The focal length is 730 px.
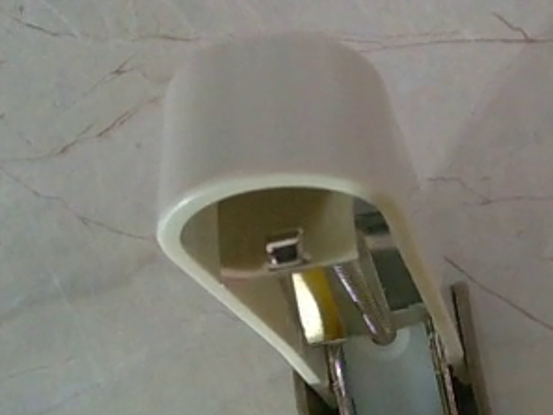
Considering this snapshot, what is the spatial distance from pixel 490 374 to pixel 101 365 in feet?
0.23

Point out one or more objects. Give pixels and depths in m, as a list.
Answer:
- small white stapler (280,144): 0.059 m

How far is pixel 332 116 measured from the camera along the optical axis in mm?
61

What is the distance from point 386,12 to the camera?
5.13 inches

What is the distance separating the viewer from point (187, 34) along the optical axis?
0.14m

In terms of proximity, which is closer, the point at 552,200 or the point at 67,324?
the point at 552,200

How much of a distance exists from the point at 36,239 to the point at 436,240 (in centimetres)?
7.6

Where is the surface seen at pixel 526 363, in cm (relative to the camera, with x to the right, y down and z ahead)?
(4.2, 2.7, 12.0)

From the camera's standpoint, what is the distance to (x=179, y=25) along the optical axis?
14.1 centimetres

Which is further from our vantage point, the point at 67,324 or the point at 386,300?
the point at 67,324

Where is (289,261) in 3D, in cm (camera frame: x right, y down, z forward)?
(0.1, 0.5, 7.3)

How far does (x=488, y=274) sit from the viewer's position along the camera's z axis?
0.12 m

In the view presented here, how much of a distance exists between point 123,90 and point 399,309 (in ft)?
0.25

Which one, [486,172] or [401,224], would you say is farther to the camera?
[486,172]

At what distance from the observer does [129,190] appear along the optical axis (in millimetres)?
142

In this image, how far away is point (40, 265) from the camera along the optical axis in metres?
0.15

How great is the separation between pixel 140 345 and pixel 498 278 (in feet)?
0.22

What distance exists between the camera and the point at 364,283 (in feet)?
0.29
